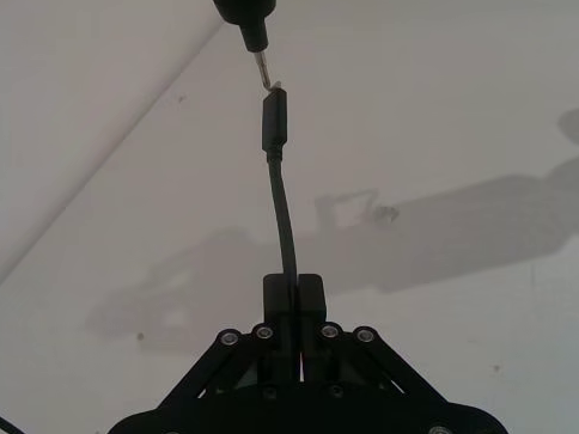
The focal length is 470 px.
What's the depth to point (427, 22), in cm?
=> It's about 45.7 centimetres away.
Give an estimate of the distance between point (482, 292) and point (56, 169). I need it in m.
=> About 0.409 metres apart.
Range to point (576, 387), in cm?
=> Close to 22.0 centimetres.
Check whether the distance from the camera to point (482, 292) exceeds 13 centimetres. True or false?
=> true
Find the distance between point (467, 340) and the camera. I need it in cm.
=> Somewhere near 25.0 centimetres.
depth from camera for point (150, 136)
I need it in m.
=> 0.491 metres.
